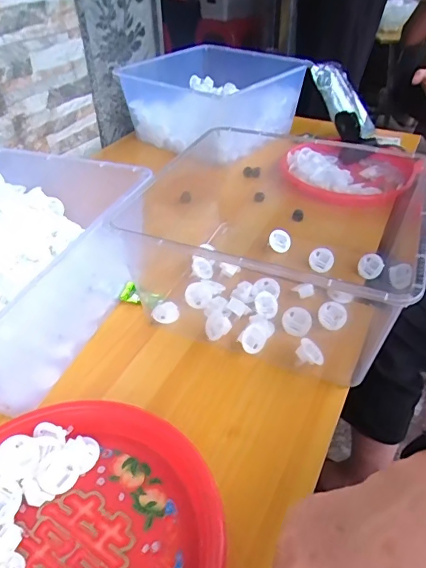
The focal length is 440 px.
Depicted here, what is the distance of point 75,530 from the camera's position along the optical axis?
0.349m

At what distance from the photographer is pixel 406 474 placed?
221 mm

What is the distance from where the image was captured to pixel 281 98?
2.709ft

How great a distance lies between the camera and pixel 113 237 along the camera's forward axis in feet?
1.820

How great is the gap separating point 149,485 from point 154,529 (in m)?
0.035

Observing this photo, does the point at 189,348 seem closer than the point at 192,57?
Yes

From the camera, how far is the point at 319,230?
71.6 centimetres

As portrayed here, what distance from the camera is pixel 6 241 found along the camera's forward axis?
52.5cm

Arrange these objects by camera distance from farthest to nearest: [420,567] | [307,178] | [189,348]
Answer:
[307,178] → [189,348] → [420,567]

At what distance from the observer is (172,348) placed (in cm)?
49.6

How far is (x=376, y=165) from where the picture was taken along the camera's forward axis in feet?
2.498

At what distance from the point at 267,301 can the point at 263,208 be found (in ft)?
0.776

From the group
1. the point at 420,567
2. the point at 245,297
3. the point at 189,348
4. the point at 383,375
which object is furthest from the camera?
the point at 383,375

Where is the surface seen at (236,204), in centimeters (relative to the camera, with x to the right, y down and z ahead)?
(3.9, -13.1, 72.9)

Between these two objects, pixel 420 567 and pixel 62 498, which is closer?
pixel 420 567

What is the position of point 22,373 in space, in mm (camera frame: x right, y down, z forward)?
(-192, 90, 448)

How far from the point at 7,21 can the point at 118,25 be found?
0.242m

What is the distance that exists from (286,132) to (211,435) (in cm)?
65.4

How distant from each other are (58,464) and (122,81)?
0.692 m

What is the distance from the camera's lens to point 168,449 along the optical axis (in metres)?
0.387

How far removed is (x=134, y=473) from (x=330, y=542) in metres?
0.215

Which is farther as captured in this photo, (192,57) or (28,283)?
(192,57)

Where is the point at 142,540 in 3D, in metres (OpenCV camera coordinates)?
(-0.055, 0.199, 0.343)
